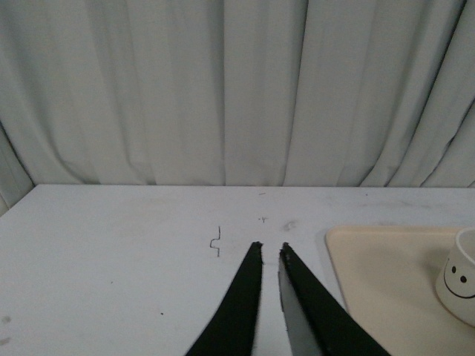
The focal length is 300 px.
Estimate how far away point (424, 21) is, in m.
0.431
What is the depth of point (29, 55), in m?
0.472
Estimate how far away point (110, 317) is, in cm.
36.7
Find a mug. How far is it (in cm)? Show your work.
Location: (456, 300)
Edge pixels: (455, 237), (455, 316)
Apparent span = 316 - 237 = 79 px
Real span ≈ 9.6 cm
Distance = focal length * real span / apparent span = 300 * 9.6 / 79 = 36.5 cm
